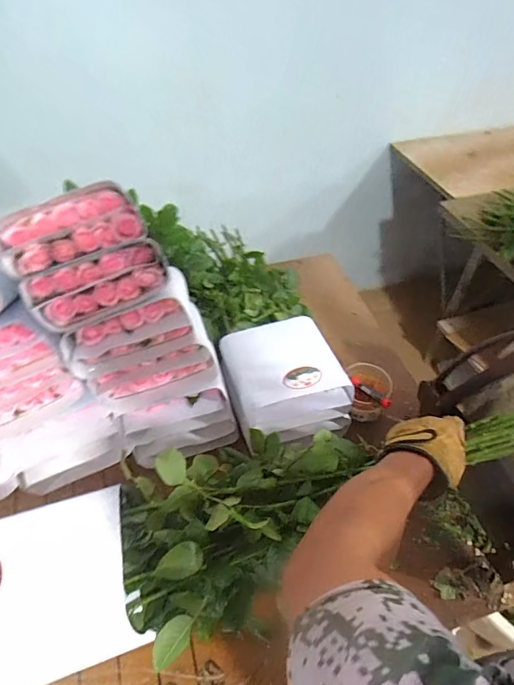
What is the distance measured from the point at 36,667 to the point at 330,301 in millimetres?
841

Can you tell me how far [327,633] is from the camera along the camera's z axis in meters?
0.209

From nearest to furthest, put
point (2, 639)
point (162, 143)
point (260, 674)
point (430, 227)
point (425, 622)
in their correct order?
point (425, 622) → point (2, 639) → point (260, 674) → point (162, 143) → point (430, 227)

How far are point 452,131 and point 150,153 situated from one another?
40.18 inches

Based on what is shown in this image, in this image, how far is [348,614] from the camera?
21.5cm

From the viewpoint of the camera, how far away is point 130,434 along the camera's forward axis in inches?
27.22

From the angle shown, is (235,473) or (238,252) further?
(238,252)

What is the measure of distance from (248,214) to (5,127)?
2.594 feet

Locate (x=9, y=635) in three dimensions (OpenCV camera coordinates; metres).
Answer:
(-0.289, 0.345, 0.485)

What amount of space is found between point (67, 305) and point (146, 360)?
0.439 feet

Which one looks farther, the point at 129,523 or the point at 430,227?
the point at 430,227

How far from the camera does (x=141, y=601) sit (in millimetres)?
494

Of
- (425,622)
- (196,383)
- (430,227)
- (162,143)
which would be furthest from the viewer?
(430,227)

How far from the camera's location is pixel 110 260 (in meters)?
0.622

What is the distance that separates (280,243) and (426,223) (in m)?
0.601

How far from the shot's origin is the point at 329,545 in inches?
12.31

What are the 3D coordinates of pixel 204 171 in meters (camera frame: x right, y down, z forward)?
(-0.166, -0.564, 1.521)

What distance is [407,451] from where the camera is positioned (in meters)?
0.472

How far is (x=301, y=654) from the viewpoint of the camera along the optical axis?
21.3cm

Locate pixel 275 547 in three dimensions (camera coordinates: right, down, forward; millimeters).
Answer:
(25, 257, 506)

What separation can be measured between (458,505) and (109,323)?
24.83 inches

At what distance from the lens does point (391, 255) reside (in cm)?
189.3

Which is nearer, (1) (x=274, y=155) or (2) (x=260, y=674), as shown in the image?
(2) (x=260, y=674)
